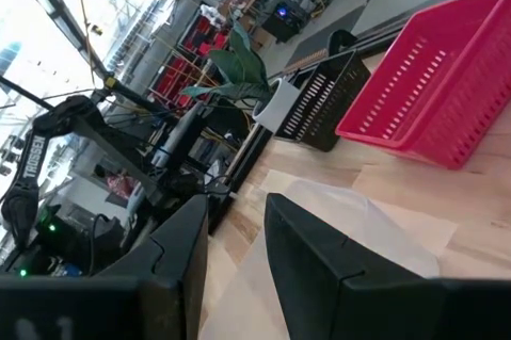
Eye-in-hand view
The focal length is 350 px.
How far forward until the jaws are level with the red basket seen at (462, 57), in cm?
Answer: 17.0 cm
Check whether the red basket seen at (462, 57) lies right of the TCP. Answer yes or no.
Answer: Yes
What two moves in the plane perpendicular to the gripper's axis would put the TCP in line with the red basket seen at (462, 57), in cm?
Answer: Right: 18.2 cm and up: 3.1 cm
